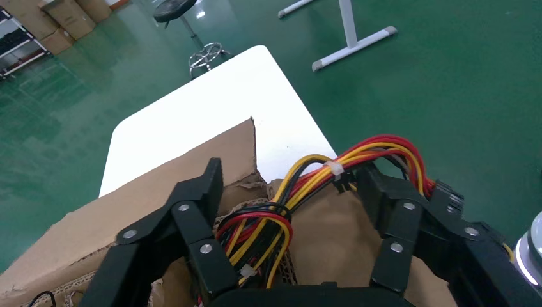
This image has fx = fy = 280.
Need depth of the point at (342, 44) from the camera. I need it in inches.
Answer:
~72.1 in.
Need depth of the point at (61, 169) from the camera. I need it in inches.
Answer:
~94.1 in.
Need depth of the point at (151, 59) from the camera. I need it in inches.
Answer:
~123.9 in.
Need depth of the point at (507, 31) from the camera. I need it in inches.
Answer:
~54.8 in.
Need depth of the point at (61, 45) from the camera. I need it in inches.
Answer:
~187.1 in.
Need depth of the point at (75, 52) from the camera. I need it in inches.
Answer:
~174.3 in.
